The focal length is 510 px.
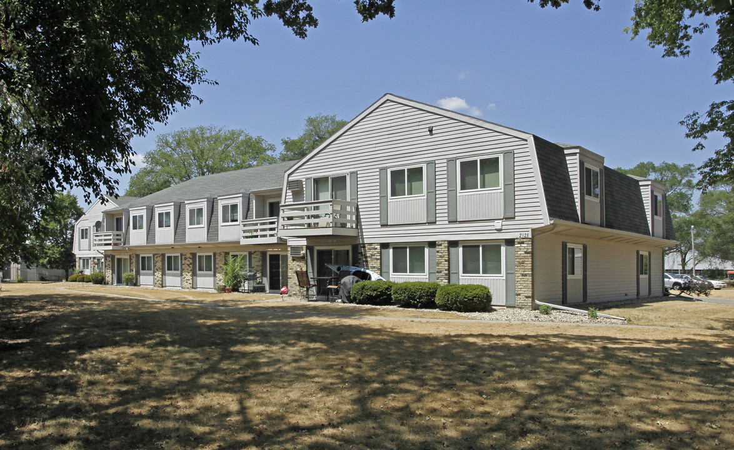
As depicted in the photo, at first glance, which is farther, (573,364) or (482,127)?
(482,127)

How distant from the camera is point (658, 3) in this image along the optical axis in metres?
14.4

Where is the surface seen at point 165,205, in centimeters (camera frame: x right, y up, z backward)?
(-1254, 119, -3164)

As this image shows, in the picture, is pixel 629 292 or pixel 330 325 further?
pixel 629 292

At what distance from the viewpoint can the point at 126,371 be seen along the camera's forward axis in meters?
7.18

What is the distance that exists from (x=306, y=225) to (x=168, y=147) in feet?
128

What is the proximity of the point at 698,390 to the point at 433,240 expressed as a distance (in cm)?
1252

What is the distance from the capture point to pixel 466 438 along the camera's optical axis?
4.98 metres

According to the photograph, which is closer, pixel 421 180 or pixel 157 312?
pixel 157 312

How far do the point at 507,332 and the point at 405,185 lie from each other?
9.31 meters

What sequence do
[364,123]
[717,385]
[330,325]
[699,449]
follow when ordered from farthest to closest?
1. [364,123]
2. [330,325]
3. [717,385]
4. [699,449]

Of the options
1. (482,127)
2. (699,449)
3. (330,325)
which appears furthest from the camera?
(482,127)

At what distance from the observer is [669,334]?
1157 centimetres

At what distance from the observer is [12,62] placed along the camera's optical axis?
9.45m

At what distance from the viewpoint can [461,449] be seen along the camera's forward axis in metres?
4.75

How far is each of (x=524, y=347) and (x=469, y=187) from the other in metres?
9.68

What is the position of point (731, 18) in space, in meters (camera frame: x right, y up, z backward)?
(3.31, 1.88, -4.61)

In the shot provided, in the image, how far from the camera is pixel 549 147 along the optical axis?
17.5m

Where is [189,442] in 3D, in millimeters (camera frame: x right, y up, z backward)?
(-1740, -2132, -4977)

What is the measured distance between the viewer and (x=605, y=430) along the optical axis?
200 inches

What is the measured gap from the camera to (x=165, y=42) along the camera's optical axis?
9.97 m

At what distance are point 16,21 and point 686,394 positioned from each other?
11.9m

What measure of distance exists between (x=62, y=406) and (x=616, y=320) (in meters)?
13.8
